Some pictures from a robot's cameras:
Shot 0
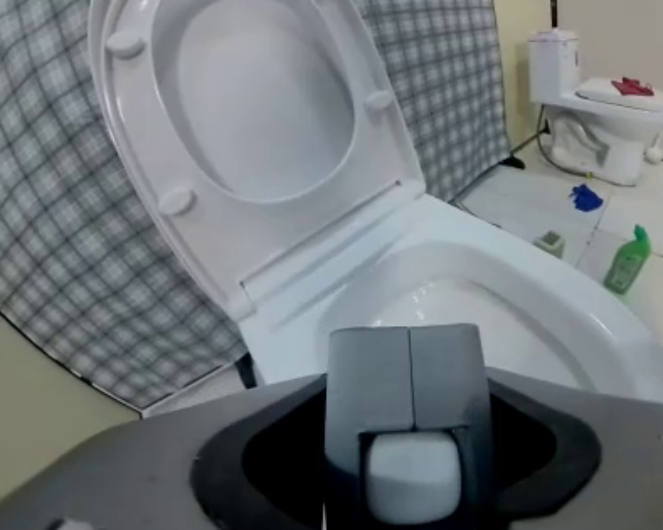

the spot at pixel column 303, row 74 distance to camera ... 312 millimeters
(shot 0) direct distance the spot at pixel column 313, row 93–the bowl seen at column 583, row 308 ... 441 millimeters
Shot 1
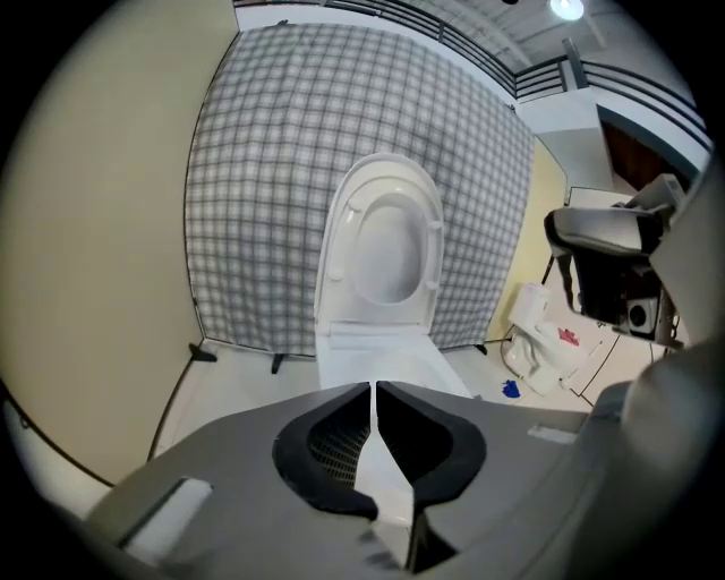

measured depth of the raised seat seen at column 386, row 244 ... 504 millimeters
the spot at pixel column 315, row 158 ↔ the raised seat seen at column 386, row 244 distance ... 444 millimeters
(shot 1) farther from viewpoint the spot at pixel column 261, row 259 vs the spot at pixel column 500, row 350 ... The spot at pixel column 500, row 350
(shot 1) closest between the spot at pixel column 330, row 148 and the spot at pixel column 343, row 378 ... The spot at pixel column 343, row 378
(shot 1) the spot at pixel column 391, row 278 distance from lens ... 536 millimeters
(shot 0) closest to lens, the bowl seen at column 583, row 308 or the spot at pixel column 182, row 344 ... The bowl seen at column 583, row 308
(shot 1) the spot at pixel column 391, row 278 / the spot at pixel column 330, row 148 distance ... 545 millimeters
